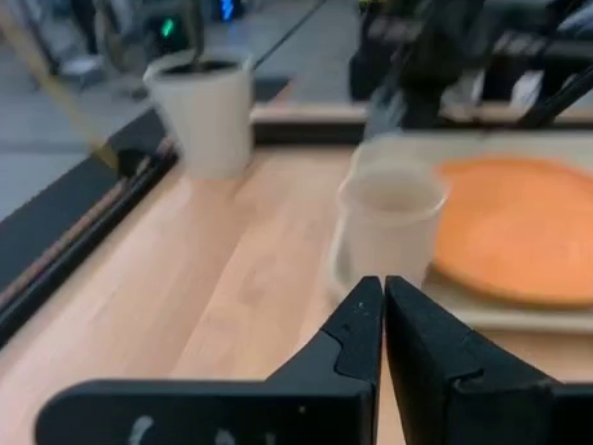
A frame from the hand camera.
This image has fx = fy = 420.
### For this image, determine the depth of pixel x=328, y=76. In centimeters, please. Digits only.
341.6

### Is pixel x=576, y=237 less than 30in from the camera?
yes

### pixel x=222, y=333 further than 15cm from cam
yes

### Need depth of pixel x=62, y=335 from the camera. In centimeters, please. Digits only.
38.4

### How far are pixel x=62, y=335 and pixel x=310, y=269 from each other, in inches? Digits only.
8.9

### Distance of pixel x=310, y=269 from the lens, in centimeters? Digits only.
41.4

